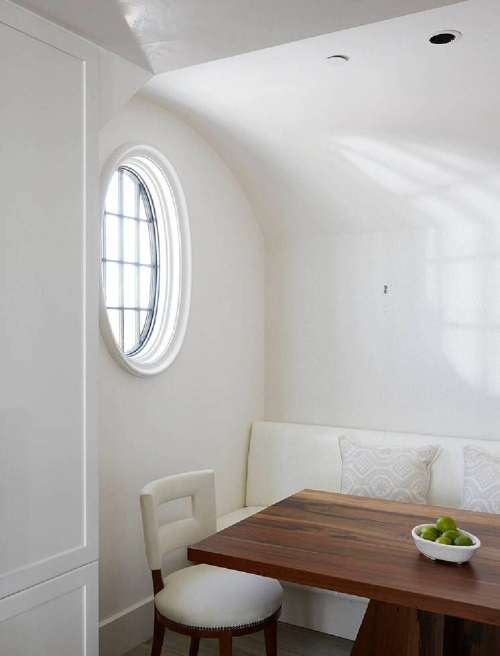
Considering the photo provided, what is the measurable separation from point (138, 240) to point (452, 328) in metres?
1.78

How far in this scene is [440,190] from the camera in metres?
3.46

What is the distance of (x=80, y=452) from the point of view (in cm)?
207

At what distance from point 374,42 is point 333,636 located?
2689 millimetres

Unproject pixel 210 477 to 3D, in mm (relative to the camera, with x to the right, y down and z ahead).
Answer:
(-184, 694, 3057)

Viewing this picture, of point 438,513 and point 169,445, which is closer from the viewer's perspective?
point 438,513

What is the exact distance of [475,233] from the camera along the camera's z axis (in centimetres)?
359

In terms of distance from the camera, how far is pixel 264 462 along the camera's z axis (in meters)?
3.96

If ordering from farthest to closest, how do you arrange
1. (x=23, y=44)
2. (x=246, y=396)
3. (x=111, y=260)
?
(x=246, y=396) → (x=111, y=260) → (x=23, y=44)

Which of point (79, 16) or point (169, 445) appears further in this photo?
point (169, 445)

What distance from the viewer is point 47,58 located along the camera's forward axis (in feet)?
6.35

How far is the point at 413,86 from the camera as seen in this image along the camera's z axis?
2.78 metres

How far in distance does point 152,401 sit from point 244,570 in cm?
126

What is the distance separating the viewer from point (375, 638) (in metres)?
2.37

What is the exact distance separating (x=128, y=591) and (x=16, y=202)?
2.02m

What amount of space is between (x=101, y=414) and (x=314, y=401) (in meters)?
1.59

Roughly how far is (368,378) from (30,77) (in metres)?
2.64

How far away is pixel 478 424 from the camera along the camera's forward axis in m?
3.57

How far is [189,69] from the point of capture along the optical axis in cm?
281

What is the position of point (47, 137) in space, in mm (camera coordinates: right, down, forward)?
(-597, -562, 1948)

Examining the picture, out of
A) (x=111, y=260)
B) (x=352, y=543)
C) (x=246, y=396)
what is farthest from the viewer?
(x=246, y=396)

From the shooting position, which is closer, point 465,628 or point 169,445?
point 465,628

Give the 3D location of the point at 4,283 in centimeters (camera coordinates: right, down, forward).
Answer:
(-67, -12, 181)
